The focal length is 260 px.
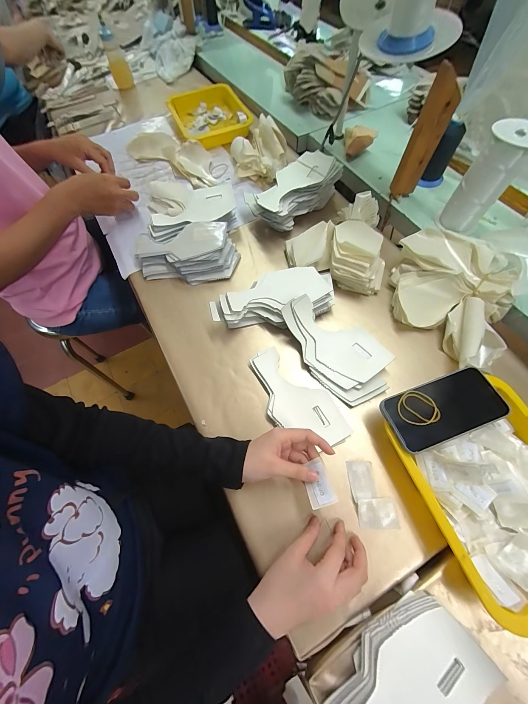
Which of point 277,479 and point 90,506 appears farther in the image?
point 277,479

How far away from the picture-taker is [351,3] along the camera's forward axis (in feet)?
1.422

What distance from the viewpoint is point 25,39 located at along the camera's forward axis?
38.38 inches

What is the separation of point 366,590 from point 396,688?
0.076 metres

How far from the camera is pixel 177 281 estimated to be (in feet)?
1.779

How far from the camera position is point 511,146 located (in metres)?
0.406

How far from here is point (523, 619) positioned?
0.872 ft

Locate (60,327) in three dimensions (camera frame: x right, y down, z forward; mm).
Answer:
(-546, -64, 686)

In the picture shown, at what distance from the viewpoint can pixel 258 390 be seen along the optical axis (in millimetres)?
437

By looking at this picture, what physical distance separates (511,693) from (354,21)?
91.5 centimetres

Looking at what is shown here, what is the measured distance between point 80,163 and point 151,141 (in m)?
0.181

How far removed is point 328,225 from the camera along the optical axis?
0.516 m

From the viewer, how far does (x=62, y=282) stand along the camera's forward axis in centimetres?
61.5

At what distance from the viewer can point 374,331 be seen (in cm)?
47.7

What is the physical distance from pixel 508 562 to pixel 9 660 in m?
0.481

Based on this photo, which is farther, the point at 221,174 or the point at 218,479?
the point at 221,174

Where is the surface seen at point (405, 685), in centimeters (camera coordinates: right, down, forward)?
(14.6, 34.7, 26.2)

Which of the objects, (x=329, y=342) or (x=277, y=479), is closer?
(x=277, y=479)

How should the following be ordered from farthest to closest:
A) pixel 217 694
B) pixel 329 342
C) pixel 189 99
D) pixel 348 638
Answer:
pixel 189 99, pixel 329 342, pixel 348 638, pixel 217 694

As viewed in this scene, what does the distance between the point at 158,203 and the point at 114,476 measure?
0.589m

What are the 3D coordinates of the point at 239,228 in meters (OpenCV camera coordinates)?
(-0.057, -0.278, 0.596)

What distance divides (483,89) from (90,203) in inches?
31.32

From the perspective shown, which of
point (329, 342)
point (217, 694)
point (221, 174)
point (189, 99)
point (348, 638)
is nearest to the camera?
point (217, 694)
